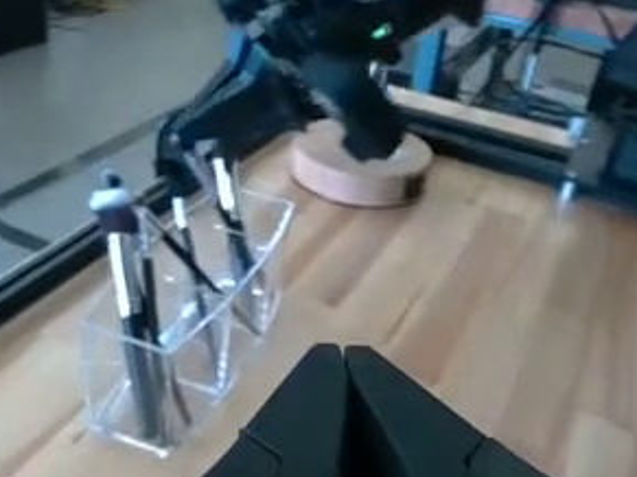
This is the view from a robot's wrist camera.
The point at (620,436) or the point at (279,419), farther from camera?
Probably the point at (620,436).
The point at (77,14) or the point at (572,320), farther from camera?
Probably the point at (77,14).
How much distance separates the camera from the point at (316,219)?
It's roughly 25.6 inches from the lens.
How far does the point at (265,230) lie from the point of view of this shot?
About 24.4 inches from the camera.
